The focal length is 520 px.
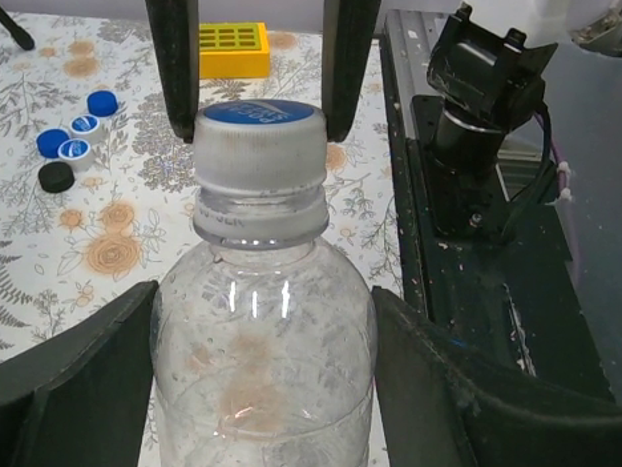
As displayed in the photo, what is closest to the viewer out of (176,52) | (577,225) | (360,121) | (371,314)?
(176,52)

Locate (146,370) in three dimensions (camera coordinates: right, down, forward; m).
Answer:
(-0.042, 0.035, 0.130)

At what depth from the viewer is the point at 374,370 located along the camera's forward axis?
13.7 centimetres

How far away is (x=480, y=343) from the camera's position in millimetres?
397

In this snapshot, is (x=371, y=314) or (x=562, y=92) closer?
(x=371, y=314)

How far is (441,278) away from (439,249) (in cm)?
3.0

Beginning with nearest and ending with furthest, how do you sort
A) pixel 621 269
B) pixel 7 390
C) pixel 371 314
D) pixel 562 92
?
pixel 7 390
pixel 371 314
pixel 621 269
pixel 562 92

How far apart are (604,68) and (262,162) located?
2.301 ft

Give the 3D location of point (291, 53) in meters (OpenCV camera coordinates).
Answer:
(-0.024, -0.216, 0.629)

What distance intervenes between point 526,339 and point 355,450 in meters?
0.310

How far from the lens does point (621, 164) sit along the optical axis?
551 mm

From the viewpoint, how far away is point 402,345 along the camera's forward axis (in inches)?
4.46

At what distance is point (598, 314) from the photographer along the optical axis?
0.425 m

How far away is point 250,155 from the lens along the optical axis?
105 millimetres

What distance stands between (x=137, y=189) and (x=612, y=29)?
0.623 metres

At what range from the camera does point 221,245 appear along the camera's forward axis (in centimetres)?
11.5

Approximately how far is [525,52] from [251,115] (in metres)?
0.344

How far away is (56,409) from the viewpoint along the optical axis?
0.251 feet

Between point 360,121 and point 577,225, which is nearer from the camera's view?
point 577,225

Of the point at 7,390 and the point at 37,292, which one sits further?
the point at 37,292

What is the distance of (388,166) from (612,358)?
0.242m

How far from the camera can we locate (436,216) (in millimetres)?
465

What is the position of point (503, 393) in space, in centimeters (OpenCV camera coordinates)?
(2.8, 2.3, 7.8)
